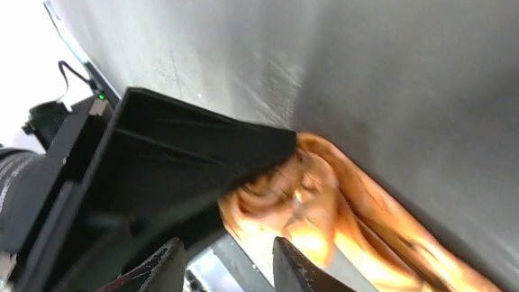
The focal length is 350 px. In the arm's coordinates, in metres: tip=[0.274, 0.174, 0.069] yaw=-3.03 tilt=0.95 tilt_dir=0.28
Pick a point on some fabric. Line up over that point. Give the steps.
Fabric: pixel (319, 202)
Where the gripper would land: (330, 177)
Error right in the image: about 0.009 m (measured parallel to the ground, though from here the point appears left of the landing spot)
Error up in the image: about 0.004 m
Image right, in the arm's axes = (cos(yaw), sin(yaw)) = (cos(-3.03), sin(-3.03)) = (-0.994, -0.111)
Image up, in the arm's axes = (-sin(yaw), cos(yaw)) = (0.111, -0.994)
Move = error right * image right + error up * image up = 0.009 * (-0.994, -0.111) + 0.004 * (0.111, -0.994) = (-0.009, -0.005) m
Target = tip + move = (0.274, 0.174) + (-0.009, -0.005) = (0.265, 0.169) m
Distance to move = sqrt((-0.009)^2 + (-0.005)^2) = 0.010 m
Lined up before the move (within 0.02 m)? 0.010 < 0.02, so yes
